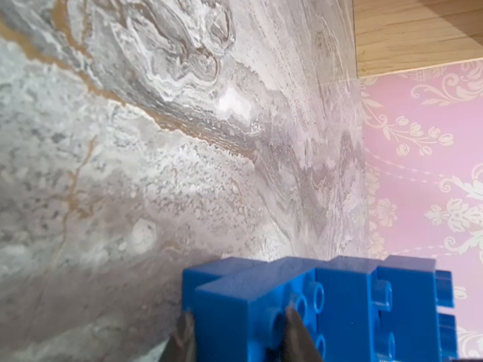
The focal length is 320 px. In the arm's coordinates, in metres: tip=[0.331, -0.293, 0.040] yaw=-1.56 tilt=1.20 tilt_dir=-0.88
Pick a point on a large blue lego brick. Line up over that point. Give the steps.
Large blue lego brick: pixel (423, 330)
Going straight down, the gripper lands at: (163, 310)
Error right in the picture ≈ 0.049 m
Error up in the picture ≈ -0.010 m
Picture right, in the arm's axes = (cos(yaw), sin(yaw)) = (cos(-1.56), sin(-1.56)) = (0.011, -1.000)
Picture up, in the arm's axes = (-sin(yaw), cos(yaw)) = (1.000, 0.011)
Move = error right × picture right + error up × picture up = 0.049 × (0.011, -1.000) + (-0.010) × (1.000, 0.011) = (-0.009, -0.049) m
Goal = tip + move = (0.331, -0.293) + (-0.009, -0.049) = (0.322, -0.342) m
Length of the move = √((-0.009)² + (-0.049)²) = 0.050 m
Lined up already (within 0.02 m)? 0.050 ≥ 0.02, so no
